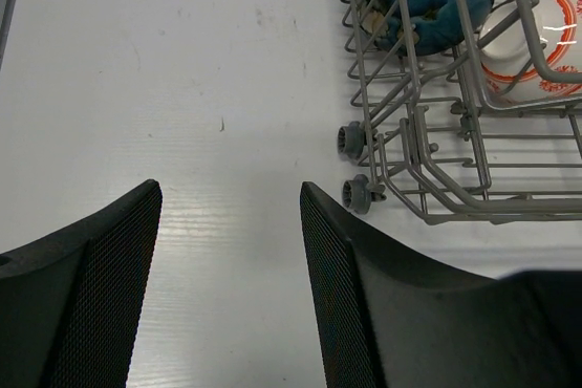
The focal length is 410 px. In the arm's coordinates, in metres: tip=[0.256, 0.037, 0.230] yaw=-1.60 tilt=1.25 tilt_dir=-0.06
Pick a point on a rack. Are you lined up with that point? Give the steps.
Rack: pixel (461, 154)
Where the gripper would land if lowered vertically: (216, 254)
Error right in the image ≈ 0.237 m
Error up in the image ≈ 0.099 m
Image right, in the arm's axes = (cos(yaw), sin(yaw)) = (cos(-1.60), sin(-1.60)) = (-0.029, -1.000)
Image up, in the arm's axes = (-sin(yaw), cos(yaw)) = (1.000, -0.029)
Move = error right * image right + error up * image up = 0.237 * (-0.029, -1.000) + 0.099 * (1.000, -0.029) = (0.092, -0.240) m
Target = tip + move = (0.256, 0.037) + (0.092, -0.240) = (0.348, -0.203) m
Distance to move = sqrt(0.092^2 + (-0.240)^2) = 0.257 m
Lined up (within 0.02 m)? 0.257 >= 0.02, so no
